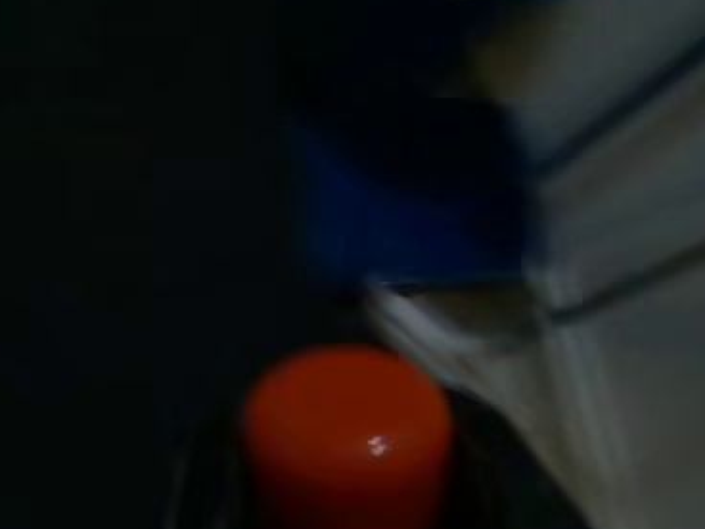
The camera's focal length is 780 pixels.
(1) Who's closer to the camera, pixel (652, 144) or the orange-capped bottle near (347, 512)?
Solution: The orange-capped bottle near (347, 512).
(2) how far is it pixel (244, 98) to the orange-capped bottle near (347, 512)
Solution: About 911 mm.
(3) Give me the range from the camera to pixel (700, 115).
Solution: About 816 mm.
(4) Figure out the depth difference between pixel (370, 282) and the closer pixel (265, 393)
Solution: About 824 mm.
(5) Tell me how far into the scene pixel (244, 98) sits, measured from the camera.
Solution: About 950 mm.
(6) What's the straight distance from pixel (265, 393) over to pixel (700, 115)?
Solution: About 831 mm.
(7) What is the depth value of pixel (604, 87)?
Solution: About 924 mm.
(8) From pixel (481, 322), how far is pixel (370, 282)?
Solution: About 158 mm.
